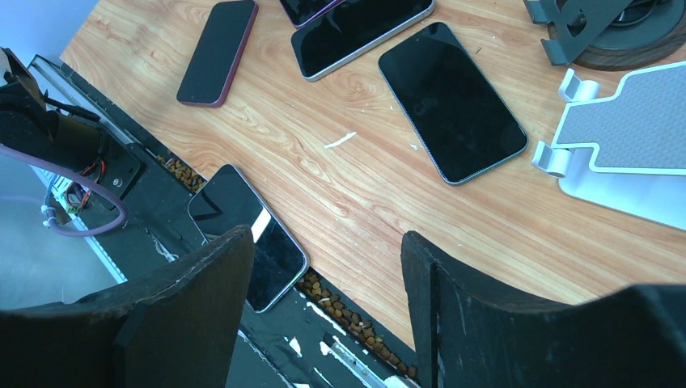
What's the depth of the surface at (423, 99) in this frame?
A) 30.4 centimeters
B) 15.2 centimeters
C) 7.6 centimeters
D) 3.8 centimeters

A) 30.4 centimeters

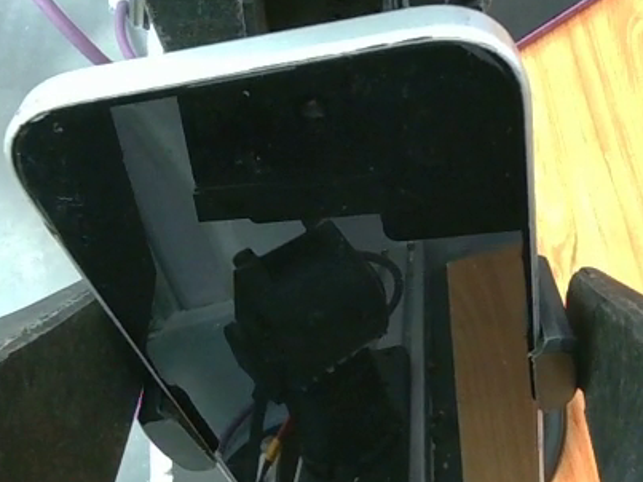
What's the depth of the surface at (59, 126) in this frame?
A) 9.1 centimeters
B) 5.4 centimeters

A) 9.1 centimeters

